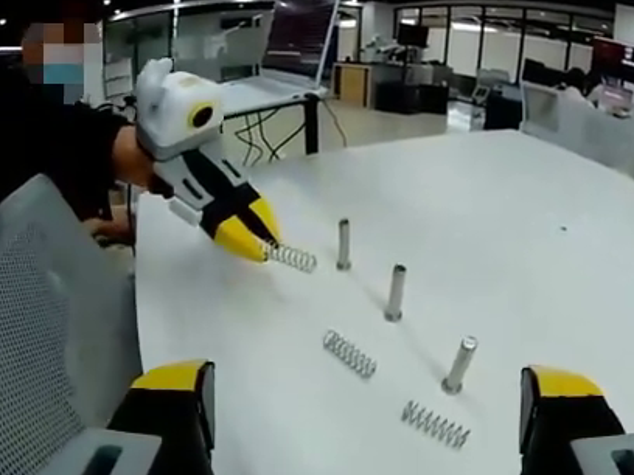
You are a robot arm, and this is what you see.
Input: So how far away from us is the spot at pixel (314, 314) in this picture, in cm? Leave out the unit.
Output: 30.9
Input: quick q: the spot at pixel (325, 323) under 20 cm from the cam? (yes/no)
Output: no
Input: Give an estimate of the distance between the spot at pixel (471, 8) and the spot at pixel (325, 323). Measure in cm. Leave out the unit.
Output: 659.8
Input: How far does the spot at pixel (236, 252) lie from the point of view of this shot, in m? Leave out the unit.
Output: 0.276
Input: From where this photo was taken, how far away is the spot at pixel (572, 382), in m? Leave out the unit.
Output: 0.078
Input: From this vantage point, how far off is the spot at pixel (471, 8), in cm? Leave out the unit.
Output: 448.8
